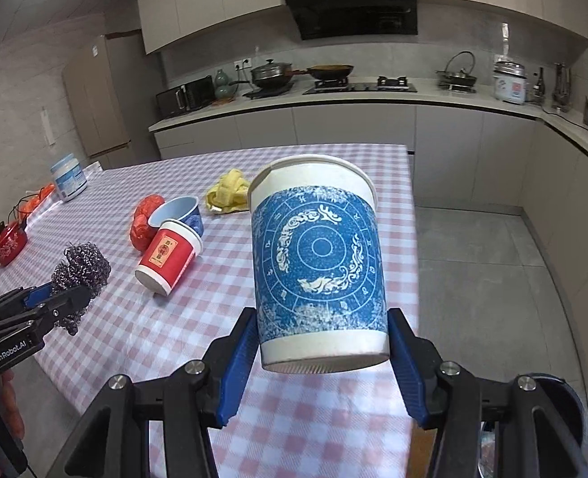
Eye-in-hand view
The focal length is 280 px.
Along the camera's optical axis, how much farther is point column 146, row 224 than point column 276, row 245? Say it as you would aloud.

Twenty-nine centimetres

Estimate the camera's range to the blue patterned paper cup at column 317, row 265. Say it as you would aloud.

Nine centimetres

Tell me the distance between the blue patterned paper cup at column 317, row 265 and point column 435, row 166. Say it as you would aloud.

One hundred seventy-eight centimetres

